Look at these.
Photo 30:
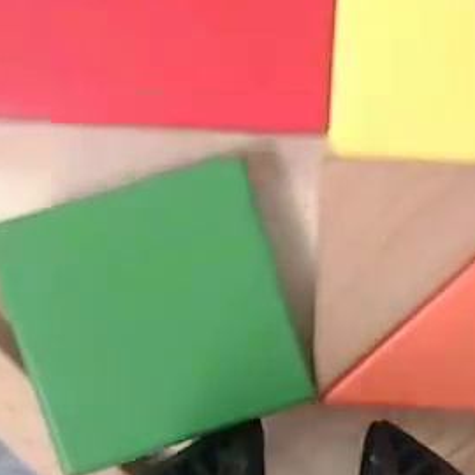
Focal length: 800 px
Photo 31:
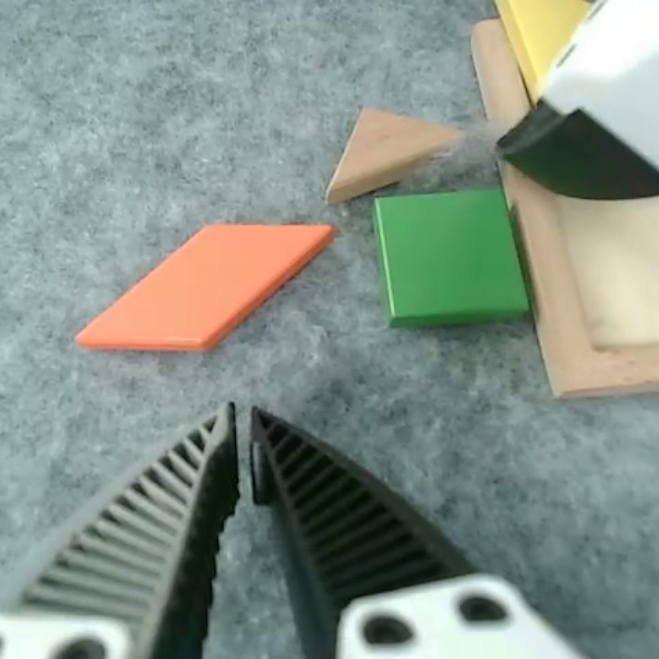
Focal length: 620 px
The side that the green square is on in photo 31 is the right.
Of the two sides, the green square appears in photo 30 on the left.
